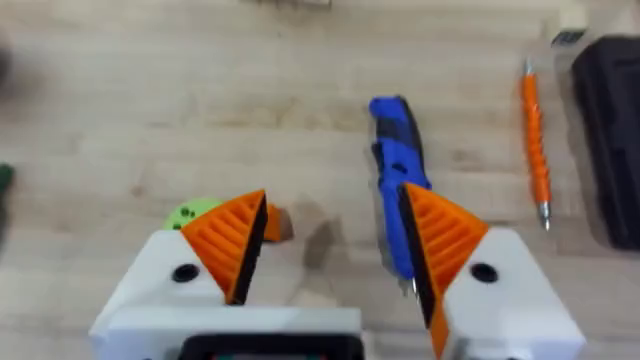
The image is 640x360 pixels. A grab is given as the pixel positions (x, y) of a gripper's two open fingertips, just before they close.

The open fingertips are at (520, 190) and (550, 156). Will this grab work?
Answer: Yes

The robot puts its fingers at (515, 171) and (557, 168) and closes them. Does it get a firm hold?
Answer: Yes

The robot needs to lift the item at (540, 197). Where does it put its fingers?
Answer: [[517, 142], [546, 142]]

